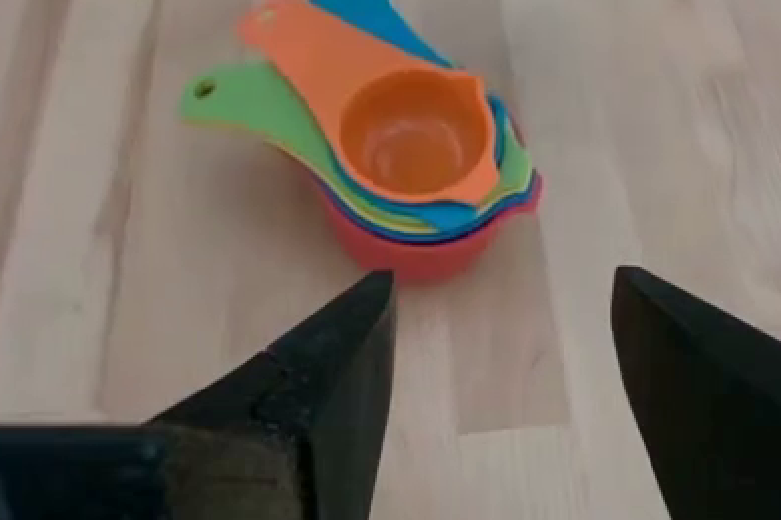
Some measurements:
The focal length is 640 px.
If the gripper moves 200mm in the direction it points, is it still short of the orange cup near [411, 132], or not?
A: Yes
B: No
B
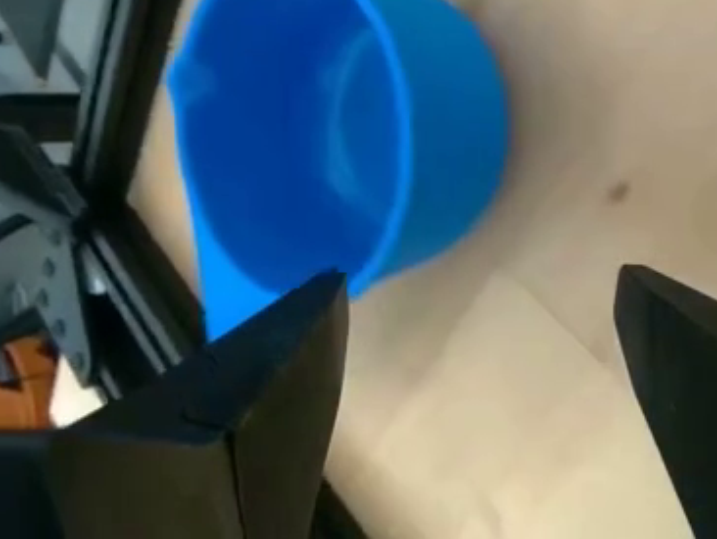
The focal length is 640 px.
If the gripper moves 50mm in the direction it points, is it still short of the blue cup near [337, 128], or not?
A: Yes
B: No
A
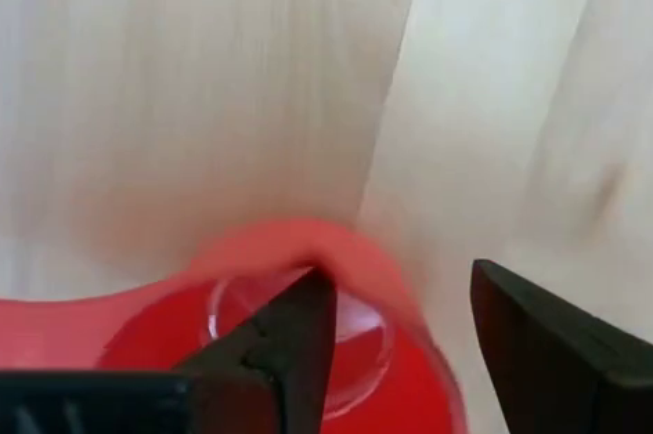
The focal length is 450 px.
If the gripper moves 60mm in the direction it points, is it still short of the red cup near [53, 331], or not?
A: Yes
B: No
B
